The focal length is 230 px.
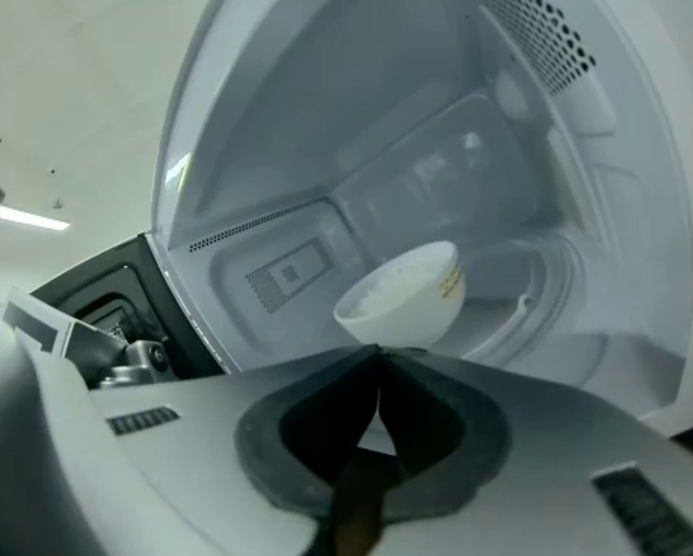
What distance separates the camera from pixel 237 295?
24.4 centimetres

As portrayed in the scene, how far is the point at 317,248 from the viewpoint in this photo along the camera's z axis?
13.82 inches

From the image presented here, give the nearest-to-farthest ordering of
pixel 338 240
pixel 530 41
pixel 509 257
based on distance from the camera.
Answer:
pixel 530 41 → pixel 509 257 → pixel 338 240

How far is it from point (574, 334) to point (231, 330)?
0.848ft

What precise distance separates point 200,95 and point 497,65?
0.16 meters

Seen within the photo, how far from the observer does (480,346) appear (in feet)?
0.39

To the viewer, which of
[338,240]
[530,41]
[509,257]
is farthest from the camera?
[338,240]

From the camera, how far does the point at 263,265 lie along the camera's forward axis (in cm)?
28.1

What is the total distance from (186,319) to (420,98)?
1.007 ft

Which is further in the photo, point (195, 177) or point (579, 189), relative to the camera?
point (195, 177)

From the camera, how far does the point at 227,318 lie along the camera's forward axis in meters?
0.22

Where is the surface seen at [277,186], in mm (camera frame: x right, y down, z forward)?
(-70, -87, 211)

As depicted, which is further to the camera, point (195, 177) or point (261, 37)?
point (195, 177)

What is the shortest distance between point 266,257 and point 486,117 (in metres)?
0.32

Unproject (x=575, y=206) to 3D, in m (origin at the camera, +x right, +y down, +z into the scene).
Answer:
(0.120, -0.032, 0.080)

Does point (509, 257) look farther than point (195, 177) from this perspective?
Yes

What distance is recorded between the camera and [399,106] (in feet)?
0.56

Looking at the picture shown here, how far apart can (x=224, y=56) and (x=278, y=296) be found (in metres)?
0.26

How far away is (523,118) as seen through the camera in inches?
3.64

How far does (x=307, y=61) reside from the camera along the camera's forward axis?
66 millimetres

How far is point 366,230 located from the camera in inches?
14.63

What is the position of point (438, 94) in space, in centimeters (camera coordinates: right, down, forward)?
(8.9, -18.1, 16.8)

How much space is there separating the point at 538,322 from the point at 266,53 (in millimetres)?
177
